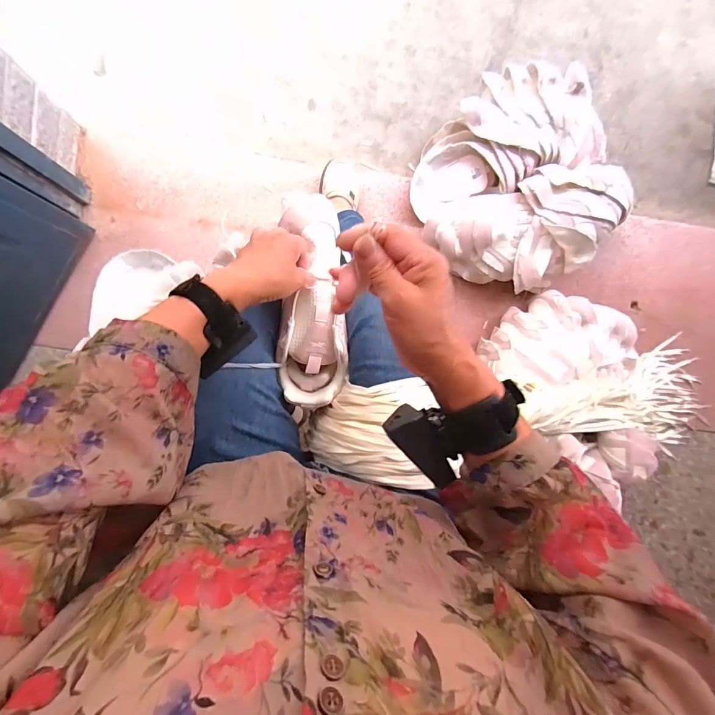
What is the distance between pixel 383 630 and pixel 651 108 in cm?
135.9

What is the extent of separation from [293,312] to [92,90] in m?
0.896

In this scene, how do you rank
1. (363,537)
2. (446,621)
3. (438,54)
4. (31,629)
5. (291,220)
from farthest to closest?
(438,54)
(291,220)
(363,537)
(446,621)
(31,629)

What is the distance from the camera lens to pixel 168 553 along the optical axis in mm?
228

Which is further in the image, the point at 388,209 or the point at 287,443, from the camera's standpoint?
the point at 388,209

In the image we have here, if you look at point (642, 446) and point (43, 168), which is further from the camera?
point (642, 446)

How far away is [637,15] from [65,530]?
1578 mm

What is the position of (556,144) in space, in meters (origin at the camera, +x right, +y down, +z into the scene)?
(0.424, -0.455, 0.830)

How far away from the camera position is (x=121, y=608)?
0.189m

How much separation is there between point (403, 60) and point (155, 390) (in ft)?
3.467

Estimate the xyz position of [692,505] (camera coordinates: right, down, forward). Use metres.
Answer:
(0.838, 0.370, 0.973)

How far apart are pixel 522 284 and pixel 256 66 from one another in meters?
0.836

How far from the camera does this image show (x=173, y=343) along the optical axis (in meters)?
0.289

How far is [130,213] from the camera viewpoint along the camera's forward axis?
86.9 centimetres

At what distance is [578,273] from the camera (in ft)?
3.104

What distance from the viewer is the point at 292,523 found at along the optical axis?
300mm

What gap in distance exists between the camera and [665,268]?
0.954m

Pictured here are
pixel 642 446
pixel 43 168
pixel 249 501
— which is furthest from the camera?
pixel 642 446

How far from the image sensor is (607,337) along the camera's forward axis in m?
0.832

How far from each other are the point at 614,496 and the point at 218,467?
31.65 inches

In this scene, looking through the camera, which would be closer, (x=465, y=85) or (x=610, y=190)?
(x=610, y=190)

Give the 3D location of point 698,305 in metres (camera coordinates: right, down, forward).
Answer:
(0.878, -0.133, 1.002)

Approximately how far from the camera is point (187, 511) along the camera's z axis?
0.275 meters
